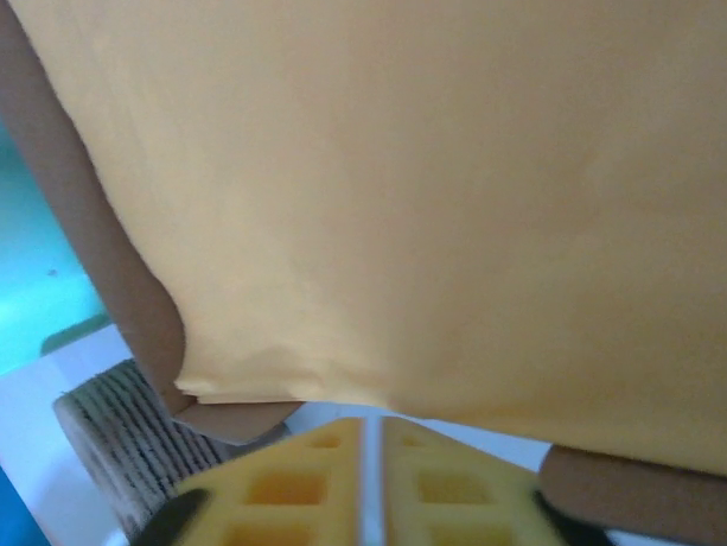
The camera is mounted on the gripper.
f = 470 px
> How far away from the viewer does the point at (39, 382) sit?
Depth: 0.649 metres.
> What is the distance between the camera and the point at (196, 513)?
0.058 metres from the camera.
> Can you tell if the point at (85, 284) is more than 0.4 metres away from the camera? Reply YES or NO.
NO
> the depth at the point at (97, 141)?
About 0.154 metres from the camera.
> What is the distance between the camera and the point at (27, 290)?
0.176 metres from the camera.
